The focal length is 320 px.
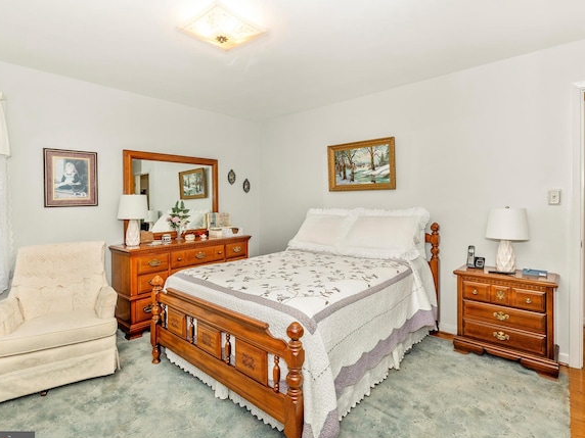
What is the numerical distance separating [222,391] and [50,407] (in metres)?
1.11

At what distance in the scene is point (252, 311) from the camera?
1.94 metres

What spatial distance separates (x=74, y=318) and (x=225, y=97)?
2.75m

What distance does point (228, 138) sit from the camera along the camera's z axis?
15.4 feet

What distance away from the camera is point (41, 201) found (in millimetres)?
3021

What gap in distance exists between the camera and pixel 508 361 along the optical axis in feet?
8.94

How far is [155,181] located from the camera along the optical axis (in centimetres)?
384

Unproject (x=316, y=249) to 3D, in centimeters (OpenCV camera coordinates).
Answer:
(26, 33, 355)

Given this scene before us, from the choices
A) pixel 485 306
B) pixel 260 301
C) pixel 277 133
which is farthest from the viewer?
pixel 277 133

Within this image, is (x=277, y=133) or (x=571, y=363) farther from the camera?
(x=277, y=133)

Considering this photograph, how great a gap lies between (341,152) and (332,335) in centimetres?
270

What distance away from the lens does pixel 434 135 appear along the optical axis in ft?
11.1

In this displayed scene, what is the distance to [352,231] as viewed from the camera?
3.43 meters

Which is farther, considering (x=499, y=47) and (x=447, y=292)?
(x=447, y=292)

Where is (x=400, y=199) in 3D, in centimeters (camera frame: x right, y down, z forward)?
(120, -22, 366)

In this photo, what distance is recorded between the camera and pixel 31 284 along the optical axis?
8.58 ft

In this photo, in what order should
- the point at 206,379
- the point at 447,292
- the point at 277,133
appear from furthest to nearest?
1. the point at 277,133
2. the point at 447,292
3. the point at 206,379

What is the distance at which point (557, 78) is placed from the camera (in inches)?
107

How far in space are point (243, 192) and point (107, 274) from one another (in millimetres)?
2161

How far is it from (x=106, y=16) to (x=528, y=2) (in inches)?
108

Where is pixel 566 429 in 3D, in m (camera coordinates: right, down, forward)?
(1.58, 1.21, 1.95)

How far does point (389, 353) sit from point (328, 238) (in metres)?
1.34

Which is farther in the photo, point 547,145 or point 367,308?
point 547,145
